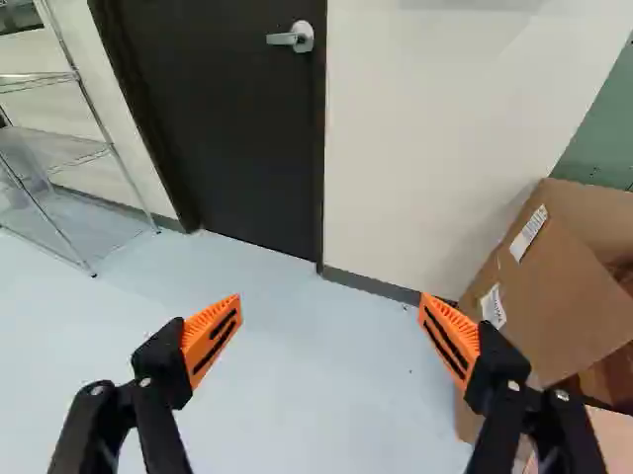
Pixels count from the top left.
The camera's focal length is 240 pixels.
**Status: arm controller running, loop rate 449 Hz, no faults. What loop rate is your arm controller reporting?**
The arm controller is reporting a loop rate of 449 Hz.

**The dark door at [223, 127]: more than 71 inches from the lens or not?**
No

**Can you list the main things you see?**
Door, wire shelf, cardboard box, gripper fingers

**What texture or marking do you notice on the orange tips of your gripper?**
Ridges and black slots

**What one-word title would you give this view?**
Doorway

